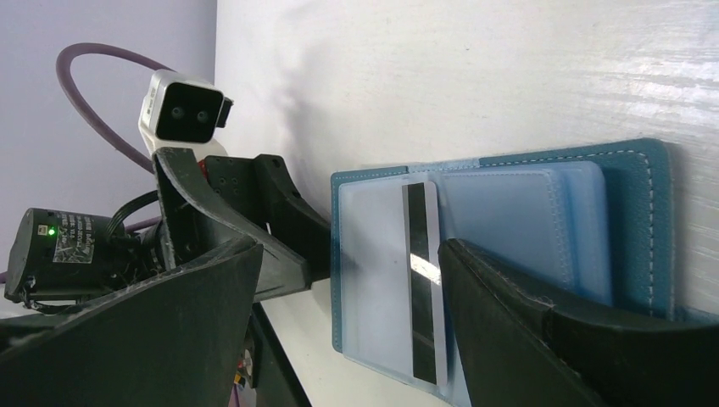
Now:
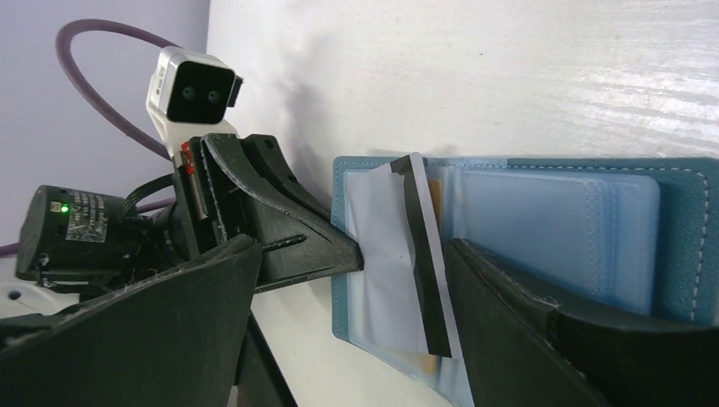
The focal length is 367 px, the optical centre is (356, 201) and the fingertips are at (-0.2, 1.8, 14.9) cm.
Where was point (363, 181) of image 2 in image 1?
[357, 193]
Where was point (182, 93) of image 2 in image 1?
[171, 113]
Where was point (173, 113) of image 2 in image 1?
[162, 132]
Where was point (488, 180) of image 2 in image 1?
[464, 180]
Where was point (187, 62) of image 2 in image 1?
[176, 83]
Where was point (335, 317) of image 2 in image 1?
[334, 330]
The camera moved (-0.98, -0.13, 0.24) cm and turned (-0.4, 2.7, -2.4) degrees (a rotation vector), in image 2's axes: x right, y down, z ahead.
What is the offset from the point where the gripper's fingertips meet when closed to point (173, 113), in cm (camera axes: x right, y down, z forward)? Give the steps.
Match in image 1: (162, 132)
Lens distortion: too large to triangulate
Depth by eye ≈ 22.9 cm
Right of the camera = (x - centre x) × depth / focal length = (173 - 356) × 22.9 / 367 = -11.4 cm
Down from the camera = (y - centre y) × depth / focal length = (113 - 201) × 22.9 / 367 = -5.5 cm
From the fingertips = (right, down, depth) - fingertips = (-11.4, -5.5, 22.9) - (-0.2, 1.8, 14.9) = (-11.2, -7.3, 8.0) cm
Is that point where the fingertips would close? no
